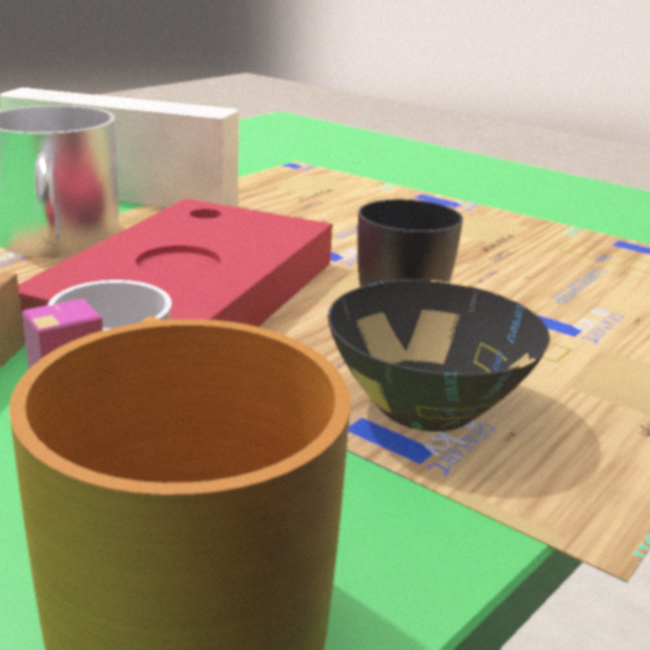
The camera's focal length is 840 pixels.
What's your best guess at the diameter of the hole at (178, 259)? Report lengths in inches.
2

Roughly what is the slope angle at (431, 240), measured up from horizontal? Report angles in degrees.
89

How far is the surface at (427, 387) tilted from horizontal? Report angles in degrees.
66

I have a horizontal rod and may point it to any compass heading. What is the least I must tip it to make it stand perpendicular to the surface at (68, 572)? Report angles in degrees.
1

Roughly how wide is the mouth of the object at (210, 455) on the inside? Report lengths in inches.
3

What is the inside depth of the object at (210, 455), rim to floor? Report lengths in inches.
3

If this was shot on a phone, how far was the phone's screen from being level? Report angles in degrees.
64

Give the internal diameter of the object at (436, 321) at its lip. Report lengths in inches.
4

